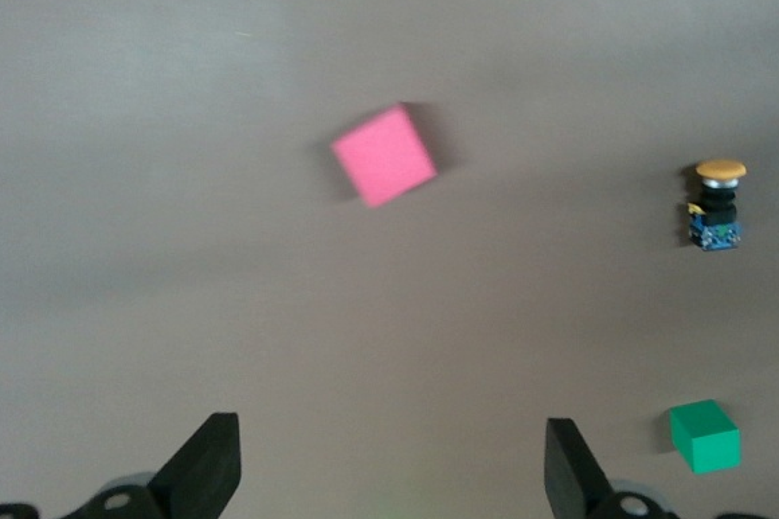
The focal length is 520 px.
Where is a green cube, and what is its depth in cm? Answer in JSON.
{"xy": [707, 437], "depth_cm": 53.1}
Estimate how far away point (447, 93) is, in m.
0.451
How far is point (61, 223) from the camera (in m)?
0.481
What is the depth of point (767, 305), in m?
0.536
